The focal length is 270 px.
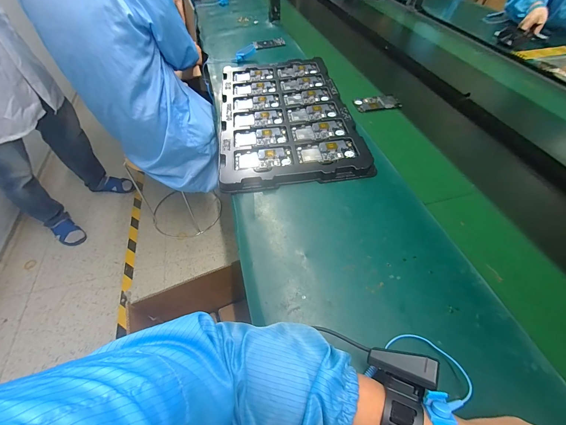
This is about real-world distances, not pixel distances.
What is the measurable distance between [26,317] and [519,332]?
1.552 metres

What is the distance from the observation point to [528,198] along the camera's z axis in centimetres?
64.8

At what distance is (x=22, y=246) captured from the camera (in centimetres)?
123.7

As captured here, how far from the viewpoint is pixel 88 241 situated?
128.7 centimetres

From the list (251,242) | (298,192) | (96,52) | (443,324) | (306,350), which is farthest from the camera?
(96,52)

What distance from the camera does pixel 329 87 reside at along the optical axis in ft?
2.545

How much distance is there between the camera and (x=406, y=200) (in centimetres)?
51.5

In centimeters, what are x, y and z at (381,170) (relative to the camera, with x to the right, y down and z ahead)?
(20.7, -8.9, 57.4)

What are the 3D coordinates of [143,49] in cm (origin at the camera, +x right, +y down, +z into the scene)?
(-42.2, -48.8, 80.3)

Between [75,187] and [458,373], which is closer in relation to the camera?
[458,373]

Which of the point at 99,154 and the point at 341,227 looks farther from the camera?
the point at 99,154

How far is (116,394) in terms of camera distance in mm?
157

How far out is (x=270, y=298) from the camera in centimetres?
40.8

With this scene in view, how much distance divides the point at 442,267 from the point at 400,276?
0.071 metres

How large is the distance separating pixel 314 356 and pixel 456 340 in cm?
20.9

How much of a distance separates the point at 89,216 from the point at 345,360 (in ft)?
5.044

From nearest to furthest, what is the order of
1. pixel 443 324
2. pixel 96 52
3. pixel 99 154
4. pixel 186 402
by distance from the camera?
pixel 186 402, pixel 443 324, pixel 96 52, pixel 99 154

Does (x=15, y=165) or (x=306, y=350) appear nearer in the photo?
(x=306, y=350)

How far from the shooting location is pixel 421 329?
372mm

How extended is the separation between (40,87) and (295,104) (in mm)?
965

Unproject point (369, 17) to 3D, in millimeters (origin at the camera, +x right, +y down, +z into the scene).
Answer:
(463, -1042, 1484)

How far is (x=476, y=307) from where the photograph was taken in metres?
0.390

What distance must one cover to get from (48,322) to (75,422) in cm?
127.6
